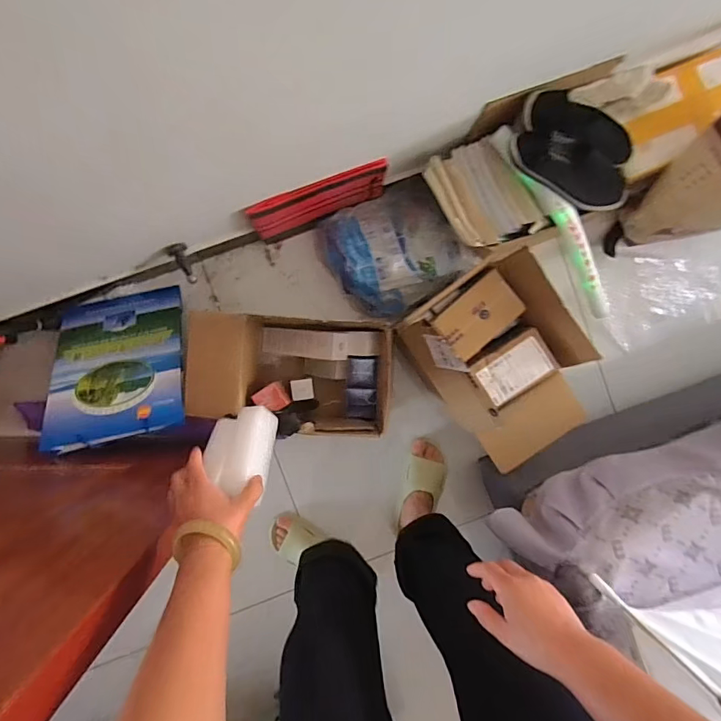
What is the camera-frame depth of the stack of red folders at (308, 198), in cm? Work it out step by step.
Edges: (250, 226), (388, 166)
Actual size across the line of sight ≈ 30.6 cm
Apparent size = √((388 − 250)² + (226 − 166)²) = 150 px
Focal length ≈ 450 px
Distance from the camera = focal length × actual size / apparent size = 450 × 30.6 / 150 = 91.8 cm
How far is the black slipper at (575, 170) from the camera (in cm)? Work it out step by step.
Edges: (514, 135), (622, 204)
Actual size across the line of sight ≈ 23.2 cm
Apparent size = √((622 − 514)² + (204 − 135)²) = 128 px
Distance from the camera = focal length × actual size / apparent size = 450 × 23.2 / 128 = 81.6 cm
